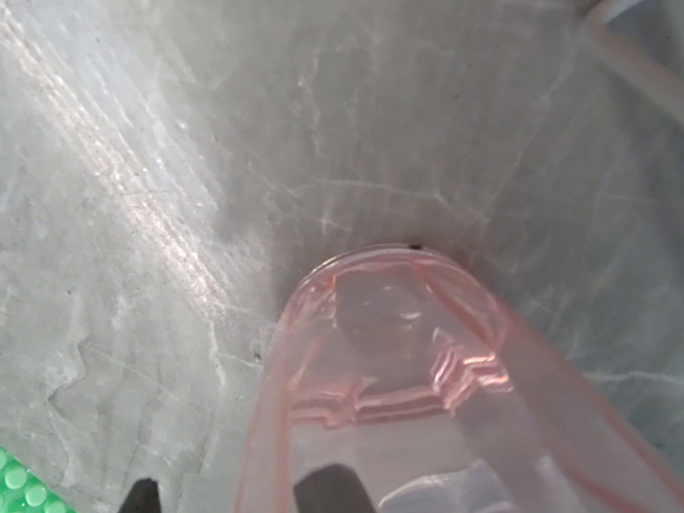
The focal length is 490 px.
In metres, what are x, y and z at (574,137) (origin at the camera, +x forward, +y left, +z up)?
(0.124, -0.052, 0.026)

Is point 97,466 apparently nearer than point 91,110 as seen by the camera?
No

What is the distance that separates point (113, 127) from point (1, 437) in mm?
115

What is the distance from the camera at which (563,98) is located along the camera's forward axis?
120mm

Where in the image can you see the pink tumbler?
(396, 407)

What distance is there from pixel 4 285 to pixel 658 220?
17.3 centimetres

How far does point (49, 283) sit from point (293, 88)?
85 mm

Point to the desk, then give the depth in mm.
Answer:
(18,105), 103 mm

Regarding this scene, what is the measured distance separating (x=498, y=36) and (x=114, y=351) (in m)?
0.127

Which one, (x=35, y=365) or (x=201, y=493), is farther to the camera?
(x=201, y=493)

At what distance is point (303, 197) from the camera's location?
0.123m

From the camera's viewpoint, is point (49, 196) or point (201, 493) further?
point (201, 493)

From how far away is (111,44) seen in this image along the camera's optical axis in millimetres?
100

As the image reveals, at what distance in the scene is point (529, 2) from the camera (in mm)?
109

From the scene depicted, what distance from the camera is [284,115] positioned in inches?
4.45

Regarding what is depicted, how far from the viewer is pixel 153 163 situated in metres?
0.114

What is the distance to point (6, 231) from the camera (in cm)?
11.8

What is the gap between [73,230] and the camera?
12.0cm

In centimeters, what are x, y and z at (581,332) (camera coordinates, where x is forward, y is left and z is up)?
(15.2, -6.3, -1.9)
